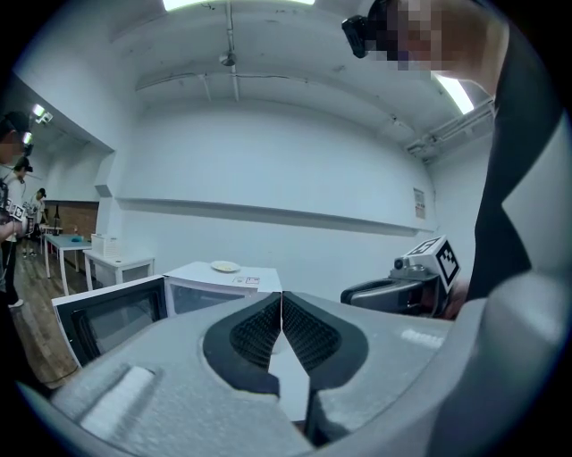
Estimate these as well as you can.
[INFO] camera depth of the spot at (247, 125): 150.5 cm
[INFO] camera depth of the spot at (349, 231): 175.0 cm
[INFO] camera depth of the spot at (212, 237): 150.8 cm
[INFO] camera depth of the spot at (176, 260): 142.5 cm
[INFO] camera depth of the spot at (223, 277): 48.1 cm
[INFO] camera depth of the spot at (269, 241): 159.7 cm
